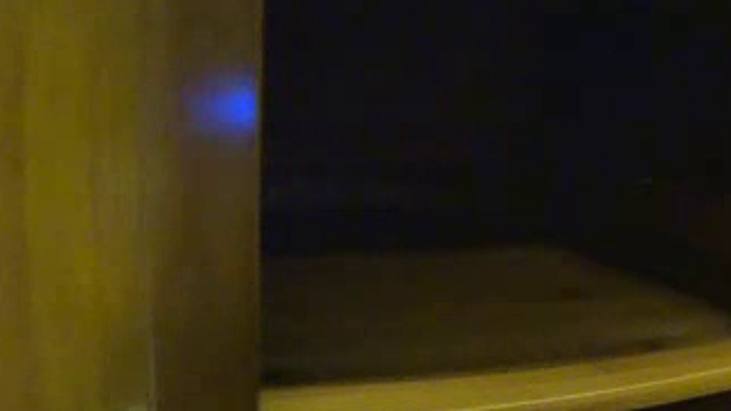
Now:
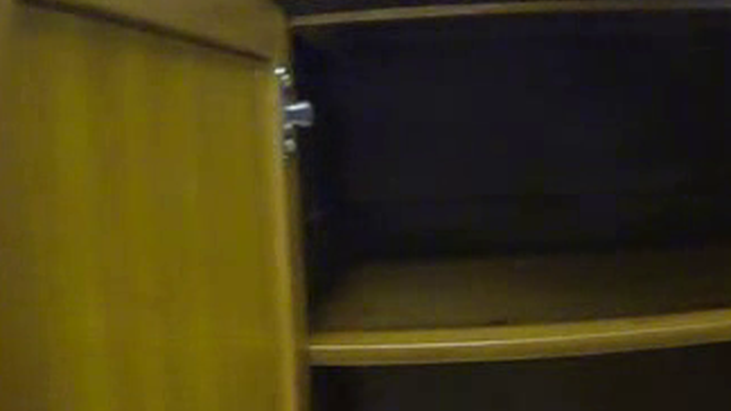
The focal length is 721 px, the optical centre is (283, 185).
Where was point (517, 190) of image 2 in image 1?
hidden
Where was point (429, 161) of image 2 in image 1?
out of view
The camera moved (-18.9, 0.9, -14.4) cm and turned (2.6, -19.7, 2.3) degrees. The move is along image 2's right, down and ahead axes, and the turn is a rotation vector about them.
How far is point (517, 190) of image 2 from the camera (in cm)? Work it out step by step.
In image 1: hidden, so can't triangulate
Estimated depth ≈ 67.7 cm
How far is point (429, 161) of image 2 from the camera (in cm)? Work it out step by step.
In image 1: out of view, so can't triangulate
Estimated depth ≈ 69.0 cm
